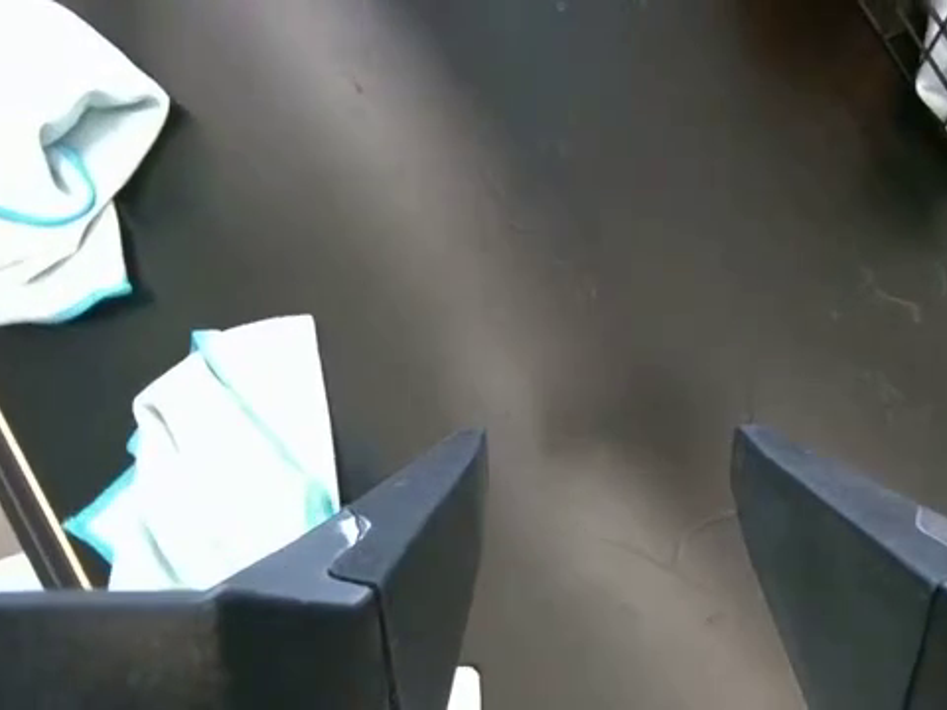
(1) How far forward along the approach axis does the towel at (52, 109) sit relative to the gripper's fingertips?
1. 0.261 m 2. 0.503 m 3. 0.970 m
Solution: 1
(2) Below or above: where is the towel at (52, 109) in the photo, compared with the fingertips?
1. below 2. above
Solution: 2
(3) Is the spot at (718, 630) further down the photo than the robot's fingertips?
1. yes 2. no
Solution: 1
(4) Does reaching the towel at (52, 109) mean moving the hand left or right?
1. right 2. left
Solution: 2
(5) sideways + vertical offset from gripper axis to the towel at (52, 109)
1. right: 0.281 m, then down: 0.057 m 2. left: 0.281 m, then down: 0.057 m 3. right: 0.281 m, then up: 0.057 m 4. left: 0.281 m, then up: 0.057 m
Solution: 4
